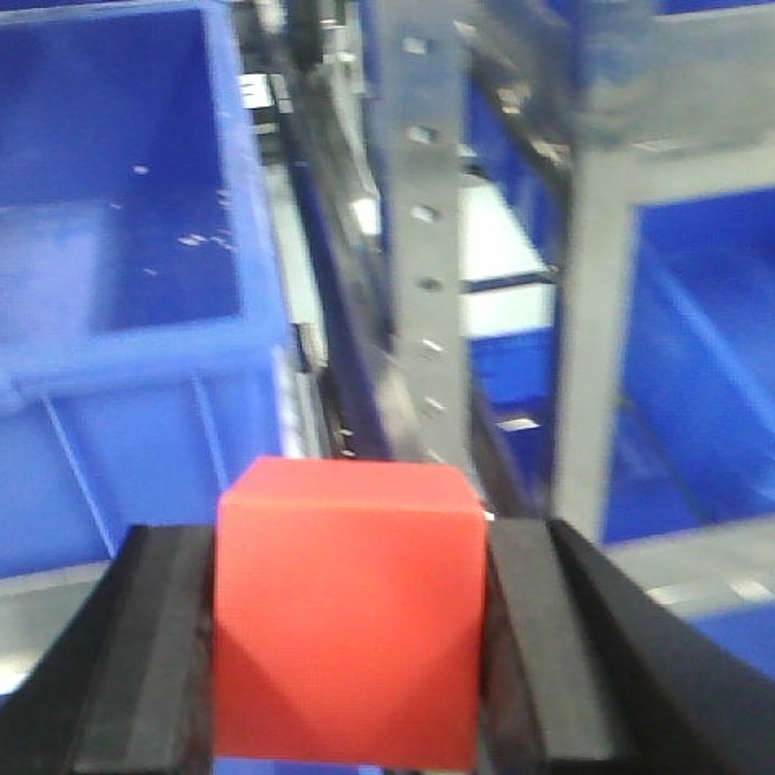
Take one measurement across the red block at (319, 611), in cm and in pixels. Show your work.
Actual span ≈ 3.3 cm
Edges: (216, 608), (482, 618)
Span in pixels = √((482 − 216)² + (618 − 608)²) = 266 px
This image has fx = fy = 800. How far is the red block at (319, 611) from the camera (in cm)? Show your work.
Depth = focal length × actual span ÷ span in pixels = 800 × 3.3 ÷ 266 = 9.9 cm
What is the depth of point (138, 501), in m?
0.439
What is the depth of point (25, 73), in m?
0.696
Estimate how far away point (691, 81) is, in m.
0.427
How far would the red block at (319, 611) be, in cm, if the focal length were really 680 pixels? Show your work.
Depth = focal length × actual span ÷ span in pixels = 680 × 3.3 ÷ 266 = 8.4 cm
